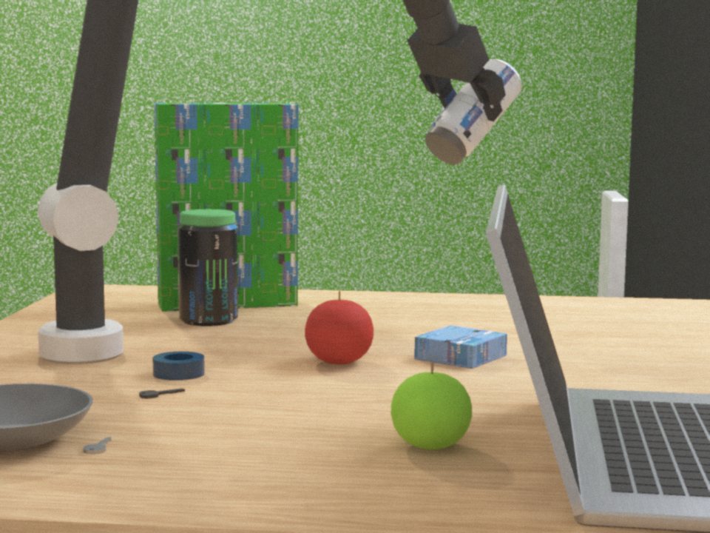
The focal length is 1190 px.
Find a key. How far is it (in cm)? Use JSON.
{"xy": [157, 393], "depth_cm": 119.6}
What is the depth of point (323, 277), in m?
4.616
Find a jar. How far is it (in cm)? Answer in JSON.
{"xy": [468, 118], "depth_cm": 152.4}
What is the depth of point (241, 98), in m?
4.388
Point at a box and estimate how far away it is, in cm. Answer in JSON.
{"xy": [235, 178], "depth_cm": 162.6}
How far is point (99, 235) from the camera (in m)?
1.322
